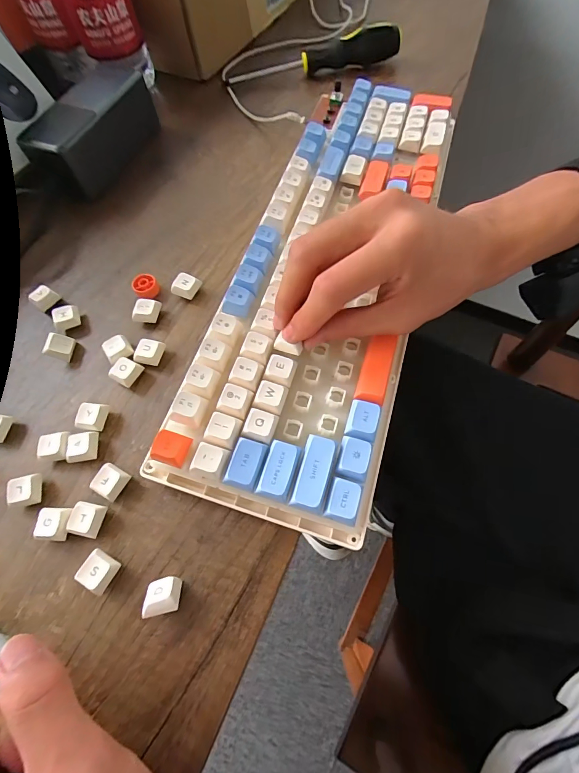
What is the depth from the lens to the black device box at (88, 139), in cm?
35.7
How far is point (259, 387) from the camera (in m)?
0.260
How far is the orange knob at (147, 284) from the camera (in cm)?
29.3
